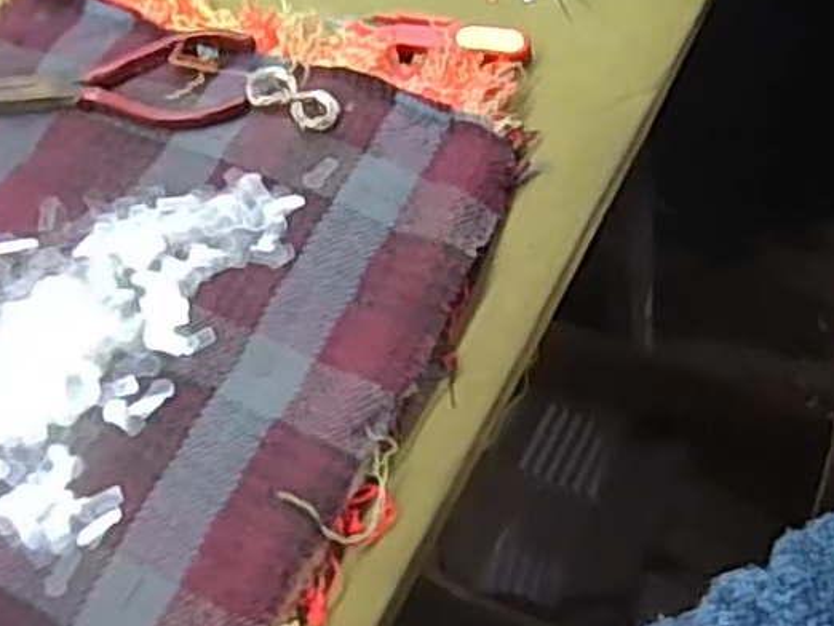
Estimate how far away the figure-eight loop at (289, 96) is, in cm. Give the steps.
Edges: (247, 76), (339, 118)
True size ≈ 4.7 cm
Size in pixels = √((339 - 247)² + (118 - 76)²) = 101 px
Focal length ≈ 1030 px
Depth = focal length × true size / size in pixels = 1030 × 4.7 / 101 = 47.9 cm
